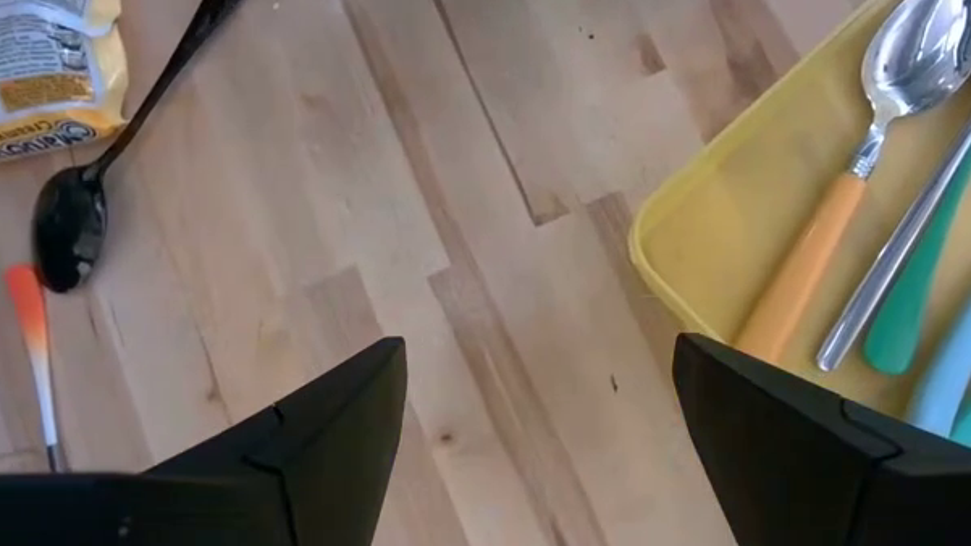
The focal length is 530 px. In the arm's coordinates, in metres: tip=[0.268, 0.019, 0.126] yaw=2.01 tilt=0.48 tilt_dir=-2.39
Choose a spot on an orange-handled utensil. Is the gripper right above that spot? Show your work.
Orange-handled utensil: pixel (931, 36)
Where the gripper would land: (573, 342)
Gap right in the picture ≈ 0.156 m
Gap up in the picture ≈ 0.132 m
Picture right, in the arm's axes = (cos(yaw), sin(yaw)) = (cos(2.01), sin(2.01)) = (-0.425, 0.905)
Picture up, in the arm's axes = (-sin(yaw), cos(yaw)) = (-0.905, -0.425)
Move = gap right × picture right + gap up × picture up = 0.156 × (-0.425, 0.905) + 0.132 × (-0.905, -0.425) = (-0.186, 0.085) m
Target = tip + move = (0.268, 0.019) + (-0.186, 0.085) = (0.082, 0.104) m
Length of the move = √((-0.186)² + 0.085²) = 0.205 m
Lined up (within 0.02 m)? 0.205 ≥ 0.02, so no
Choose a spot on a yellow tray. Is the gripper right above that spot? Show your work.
Yellow tray: pixel (719, 220)
Where the gripper would land: (573, 342)
Gap right in the picture ≈ 0.067 m
Gap up in the picture ≈ 0.056 m
Picture right, in the arm's axes = (cos(yaw), sin(yaw)) = (cos(2.01), sin(2.01)) = (-0.425, 0.905)
Picture up, in the arm's axes = (-sin(yaw), cos(yaw)) = (-0.905, -0.425)
Move = gap right × picture right + gap up × picture up = 0.067 × (-0.425, 0.905) + 0.056 × (-0.905, -0.425) = (-0.079, 0.037) m
Target = tip + move = (0.268, 0.019) + (-0.079, 0.037) = (0.189, 0.056) m
Length of the move = √((-0.079)² + 0.037²) = 0.087 m
Lined up (within 0.02 m)? 0.087 ≥ 0.02, so no
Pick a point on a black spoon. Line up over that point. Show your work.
Black spoon: pixel (70, 222)
Where the gripper would land: (573, 342)
Gap right in the picture ≈ -0.251 m
Gap up in the picture ≈ 0.059 m
Picture right, in the arm's axes = (cos(yaw), sin(yaw)) = (cos(2.01), sin(2.01)) = (-0.425, 0.905)
Picture up, in the arm's axes = (-sin(yaw), cos(yaw)) = (-0.905, -0.425)
Move = gap right × picture right + gap up × picture up = -0.251 × (-0.425, 0.905) + 0.059 × (-0.905, -0.425) = (0.053, -0.252) m
Target = tip + move = (0.268, 0.019) + (0.053, -0.252) = (0.321, -0.233) m
Length of the move = √(0.053² + (-0.252)²) = 0.258 m
Already lined up (within 0.02 m)? 0.258 ≥ 0.02, so no
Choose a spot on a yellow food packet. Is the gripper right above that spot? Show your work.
Yellow food packet: pixel (58, 70)
Where the gripper would land: (573, 342)
Gap right in the picture ≈ -0.238 m
Gap up in the picture ≈ 0.127 m
Picture right, in the arm's axes = (cos(yaw), sin(yaw)) = (cos(2.01), sin(2.01)) = (-0.425, 0.905)
Picture up, in the arm's axes = (-sin(yaw), cos(yaw)) = (-0.905, -0.425)
Move = gap right × picture right + gap up × picture up = -0.238 × (-0.425, 0.905) + 0.127 × (-0.905, -0.425) = (-0.014, -0.269) m
Target = tip + move = (0.268, 0.019) + (-0.014, -0.269) = (0.254, -0.250) m
Length of the move = √((-0.014)² + (-0.269)²) = 0.269 m
Lined up (within 0.02 m)? 0.269 ≥ 0.02, so no
